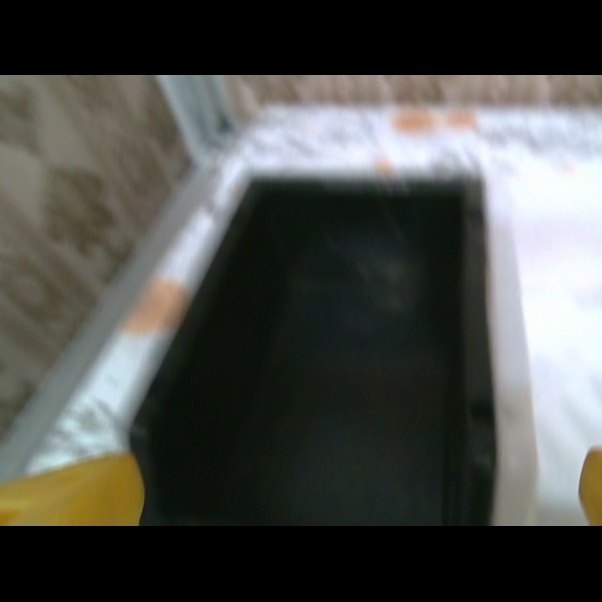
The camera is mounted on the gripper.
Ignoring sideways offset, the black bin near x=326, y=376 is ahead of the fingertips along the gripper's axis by 0.131 m.
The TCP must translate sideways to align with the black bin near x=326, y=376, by 0.016 m left.
